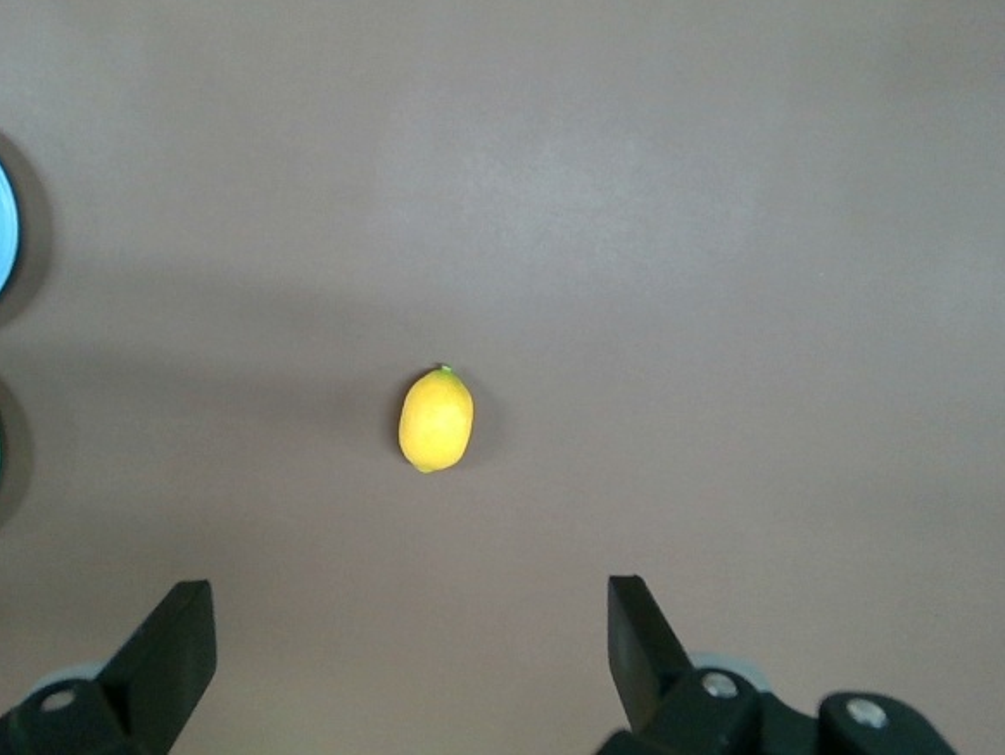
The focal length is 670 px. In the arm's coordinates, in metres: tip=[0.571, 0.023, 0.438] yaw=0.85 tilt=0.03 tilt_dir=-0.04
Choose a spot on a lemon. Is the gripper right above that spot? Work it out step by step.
Lemon: pixel (436, 425)
Spot straight below the gripper: (429, 340)
Gap right in the picture ≈ 0.006 m
Gap up in the picture ≈ -0.064 m
Picture right, in the arm's axes = (cos(yaw), sin(yaw)) = (cos(0.85), sin(0.85)) = (0.660, 0.751)
Picture up, in the arm's axes = (-sin(yaw), cos(yaw)) = (-0.751, 0.660)
Move = gap right × picture right + gap up × picture up = 0.006 × (0.660, 0.751) + (-0.064) × (-0.751, 0.660) = (0.052, -0.038) m
Target = tip + move = (0.571, 0.023) + (0.052, -0.038) = (0.623, -0.015) m
Distance to move = √(0.052² + (-0.038)²) = 0.064 m
Lined up (within 0.02 m)? 0.064 ≥ 0.02, so no
